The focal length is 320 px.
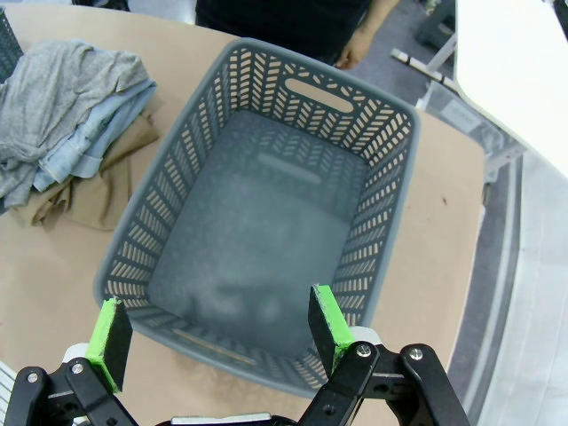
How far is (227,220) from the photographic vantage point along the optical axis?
392mm

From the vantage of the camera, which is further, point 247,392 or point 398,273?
point 398,273

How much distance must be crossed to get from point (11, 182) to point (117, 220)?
0.485 ft

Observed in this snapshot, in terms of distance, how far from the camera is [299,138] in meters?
0.433

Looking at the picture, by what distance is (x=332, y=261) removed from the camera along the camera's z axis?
396 mm

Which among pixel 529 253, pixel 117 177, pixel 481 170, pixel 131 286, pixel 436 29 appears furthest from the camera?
pixel 436 29

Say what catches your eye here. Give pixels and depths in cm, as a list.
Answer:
- light blue denim bottoms [98,133]: 32.2 cm
- white table [515,62]: 58.5 cm

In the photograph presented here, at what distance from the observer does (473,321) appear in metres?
1.335

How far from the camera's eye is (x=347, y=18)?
50.2cm

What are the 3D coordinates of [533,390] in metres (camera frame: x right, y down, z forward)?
(1.014, 0.691, 0.872)

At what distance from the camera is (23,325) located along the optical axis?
0.316 meters

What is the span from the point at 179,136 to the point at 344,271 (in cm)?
23.5

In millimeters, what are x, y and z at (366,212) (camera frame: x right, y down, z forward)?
(98, -10, 371)

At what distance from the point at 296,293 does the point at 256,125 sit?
0.230m

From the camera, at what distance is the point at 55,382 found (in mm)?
73

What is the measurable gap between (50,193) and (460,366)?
1.654m

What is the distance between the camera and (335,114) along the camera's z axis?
0.381 metres

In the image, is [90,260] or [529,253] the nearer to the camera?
[90,260]
